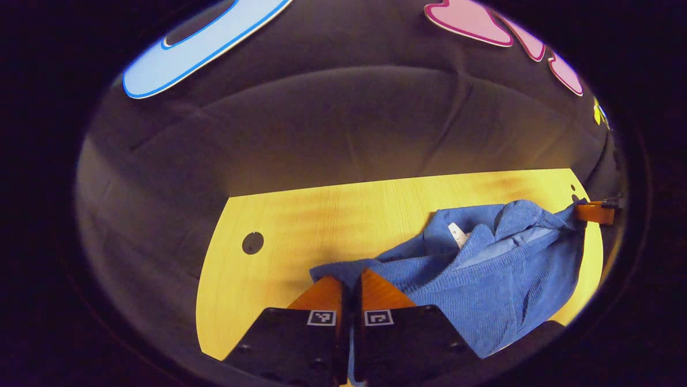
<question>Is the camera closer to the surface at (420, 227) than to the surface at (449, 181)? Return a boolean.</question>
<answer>True</answer>
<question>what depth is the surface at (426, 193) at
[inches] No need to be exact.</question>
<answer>About 13 inches</answer>
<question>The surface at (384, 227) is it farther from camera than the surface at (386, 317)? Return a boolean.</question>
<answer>True</answer>
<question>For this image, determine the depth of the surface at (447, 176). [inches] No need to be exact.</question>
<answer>About 13 inches</answer>
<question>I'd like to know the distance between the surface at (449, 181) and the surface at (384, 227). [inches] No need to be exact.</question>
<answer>About 7 inches</answer>
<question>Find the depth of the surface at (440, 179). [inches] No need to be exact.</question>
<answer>About 13 inches</answer>
